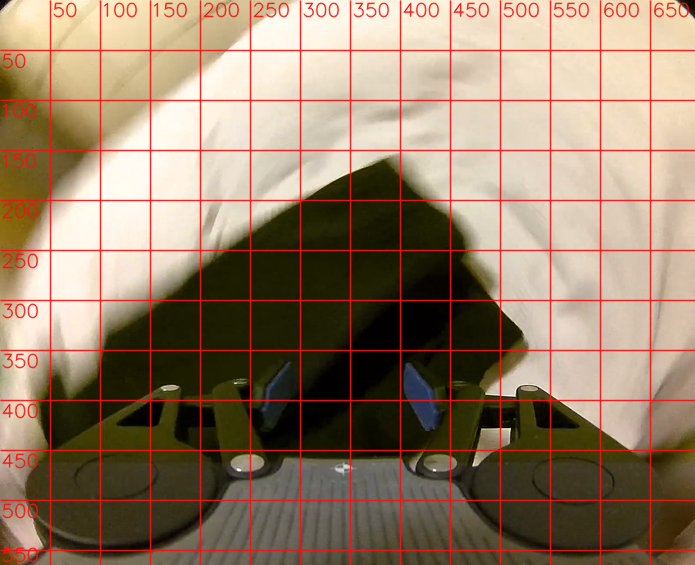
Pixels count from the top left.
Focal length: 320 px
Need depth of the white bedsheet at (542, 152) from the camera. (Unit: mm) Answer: 214 millimetres
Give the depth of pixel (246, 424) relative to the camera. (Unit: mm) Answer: 73 millimetres
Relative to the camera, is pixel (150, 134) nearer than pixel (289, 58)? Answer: nope
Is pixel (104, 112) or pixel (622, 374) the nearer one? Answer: pixel (622, 374)
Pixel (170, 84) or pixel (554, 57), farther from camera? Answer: pixel (170, 84)
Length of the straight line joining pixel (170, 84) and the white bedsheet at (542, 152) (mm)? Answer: 2179 millimetres
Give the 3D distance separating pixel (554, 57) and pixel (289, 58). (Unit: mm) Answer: 397 millimetres
